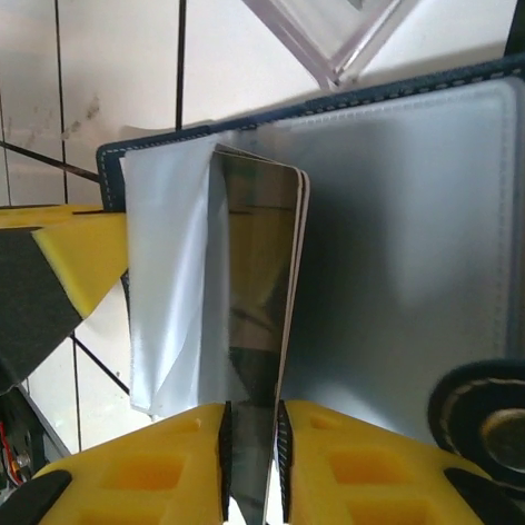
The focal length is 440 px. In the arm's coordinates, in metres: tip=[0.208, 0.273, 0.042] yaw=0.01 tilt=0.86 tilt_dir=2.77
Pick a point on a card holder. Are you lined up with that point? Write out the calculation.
Card holder: pixel (413, 236)
Going straight down, the gripper lands at: (270, 417)
Gap right in the picture ~ 0.016 m
Gap up in the picture ~ 0.038 m
Picture right, in the arm's axes = (cos(yaw), sin(yaw)) = (cos(0.01), sin(0.01)) = (1.000, 0.010)
Picture up, in the arm's axes = (-sin(yaw), cos(yaw)) = (-0.010, 1.000)
Move = gap right * picture right + gap up * picture up = 0.016 * (1.000, 0.010) + 0.038 * (-0.010, 1.000) = (0.016, 0.038) m
Target = tip + move = (0.208, 0.273) + (0.016, 0.038) = (0.224, 0.311) m
Length of the move = sqrt(0.016**2 + 0.038**2) = 0.041 m
Lined up (within 0.02 m)? 0.041 >= 0.02, so no
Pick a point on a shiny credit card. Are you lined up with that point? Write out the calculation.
Shiny credit card: pixel (258, 324)
Going straight down, the gripper lands at: (270, 417)
Gap right in the picture ~ -0.009 m
Gap up in the picture ~ 0.018 m
Picture right, in the arm's axes = (cos(yaw), sin(yaw)) = (cos(0.01), sin(0.01)) = (1.000, 0.010)
Picture up, in the arm's axes = (-sin(yaw), cos(yaw)) = (-0.010, 1.000)
Move = gap right * picture right + gap up * picture up = -0.009 * (1.000, 0.010) + 0.018 * (-0.010, 1.000) = (-0.009, 0.018) m
Target = tip + move = (0.208, 0.273) + (-0.009, 0.018) = (0.199, 0.291) m
Length of the move = sqrt((-0.009)**2 + 0.018**2) = 0.02012 m
Lined up (within 0.02 m)? 0.02012 >= 0.02, so no
